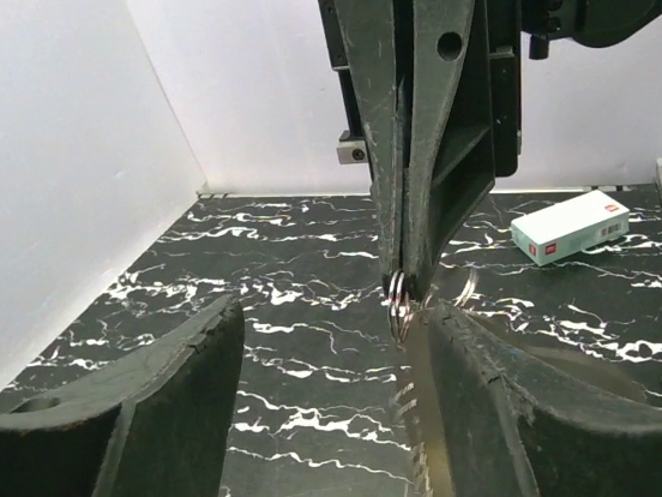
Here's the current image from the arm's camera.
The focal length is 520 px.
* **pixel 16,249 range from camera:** 650 millimeters
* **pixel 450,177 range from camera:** 195 millimeters
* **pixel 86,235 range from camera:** 744 millimeters
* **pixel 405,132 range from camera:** 169 millimeters
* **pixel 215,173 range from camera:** 949 millimeters
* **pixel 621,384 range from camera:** 422 millimeters
